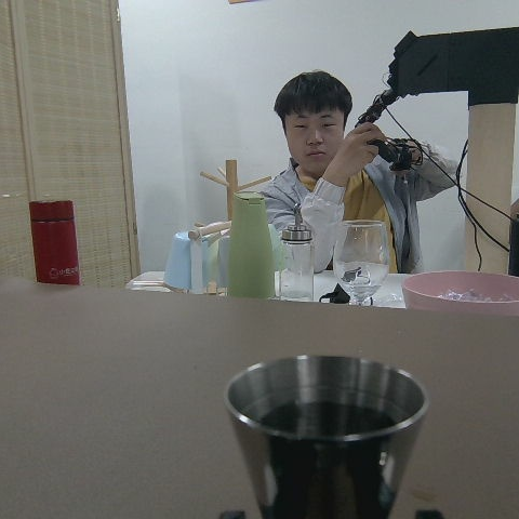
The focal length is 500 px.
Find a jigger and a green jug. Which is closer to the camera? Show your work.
Jigger: pixel (328, 426), depth: about 13.5 cm
Green jug: pixel (251, 258), depth: about 70.6 cm
Compare the depths: 13.5 < 70.6
Answer: jigger
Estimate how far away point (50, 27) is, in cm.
160.5
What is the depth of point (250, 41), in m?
2.55
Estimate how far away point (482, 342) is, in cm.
47.9
